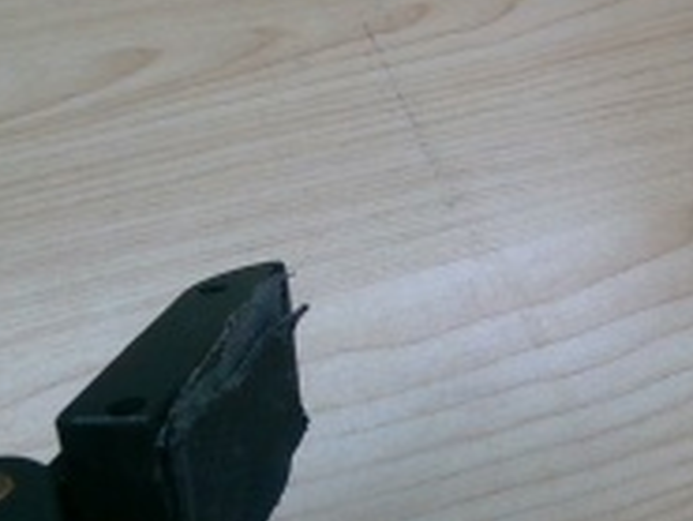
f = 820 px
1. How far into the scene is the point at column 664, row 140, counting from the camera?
239 millimetres.
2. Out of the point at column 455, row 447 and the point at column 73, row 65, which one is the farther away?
The point at column 73, row 65.
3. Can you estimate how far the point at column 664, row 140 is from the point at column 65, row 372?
175 millimetres.
